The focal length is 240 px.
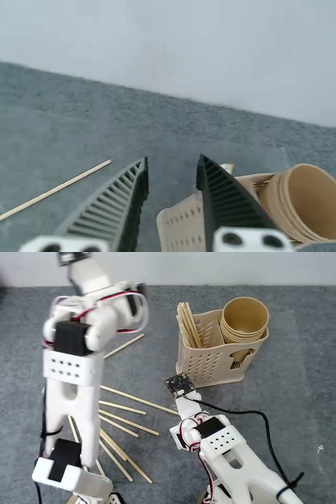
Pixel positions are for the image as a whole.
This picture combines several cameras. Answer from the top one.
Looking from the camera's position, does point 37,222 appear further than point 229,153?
No

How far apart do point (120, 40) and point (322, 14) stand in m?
0.300

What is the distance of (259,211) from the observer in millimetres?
87

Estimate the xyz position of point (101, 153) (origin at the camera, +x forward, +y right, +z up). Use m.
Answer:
(0.369, -0.095, -0.046)

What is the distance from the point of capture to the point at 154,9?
34.6cm

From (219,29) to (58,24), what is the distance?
0.825 ft

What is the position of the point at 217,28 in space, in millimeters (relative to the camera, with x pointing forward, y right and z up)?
(368, 84, 146)

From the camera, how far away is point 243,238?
73 millimetres

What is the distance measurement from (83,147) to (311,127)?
487 mm

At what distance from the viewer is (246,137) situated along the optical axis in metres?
0.472

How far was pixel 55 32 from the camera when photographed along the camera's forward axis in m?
0.388

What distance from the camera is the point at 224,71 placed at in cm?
44.5

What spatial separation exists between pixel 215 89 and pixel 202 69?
6.7 centimetres

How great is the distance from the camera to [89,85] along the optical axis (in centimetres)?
41.9

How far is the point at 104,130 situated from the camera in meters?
0.387
